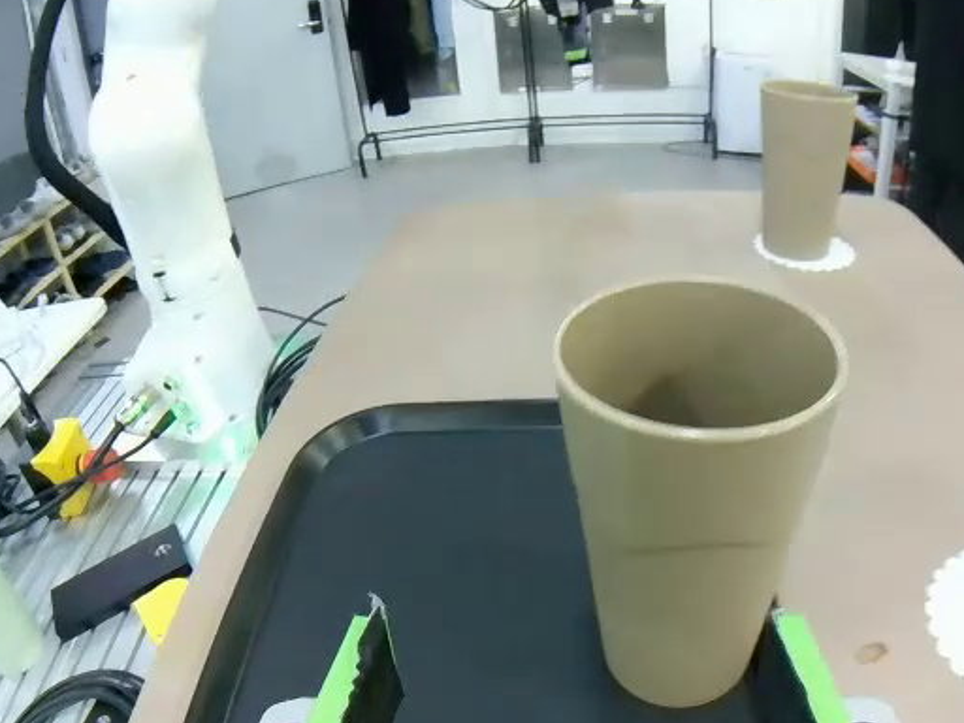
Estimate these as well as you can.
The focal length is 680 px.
(1) What does the cup at (699, 385) measure across?
(A) 0.033 metres
(B) 0.157 metres
(C) 0.072 metres
(D) 0.342 metres
Solution: C
